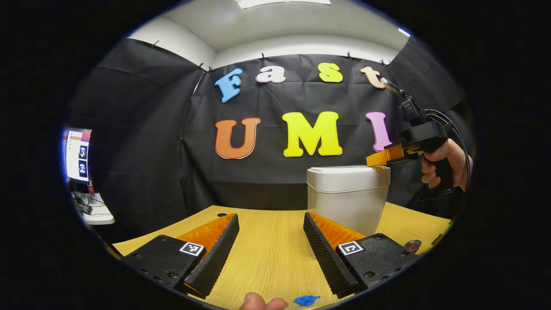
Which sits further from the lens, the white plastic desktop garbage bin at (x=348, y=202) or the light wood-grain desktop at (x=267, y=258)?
The light wood-grain desktop is the farther one.
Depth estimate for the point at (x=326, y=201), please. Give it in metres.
Maybe 0.237 m.
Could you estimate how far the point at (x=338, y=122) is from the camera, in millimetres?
The point at (x=338, y=122) sits about 699 mm away.
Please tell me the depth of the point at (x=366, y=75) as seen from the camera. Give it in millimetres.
682 mm from the camera.
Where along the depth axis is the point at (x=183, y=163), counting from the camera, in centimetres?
That's 72.6 cm.
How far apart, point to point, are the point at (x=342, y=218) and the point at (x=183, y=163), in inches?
I'd say 34.3 in.
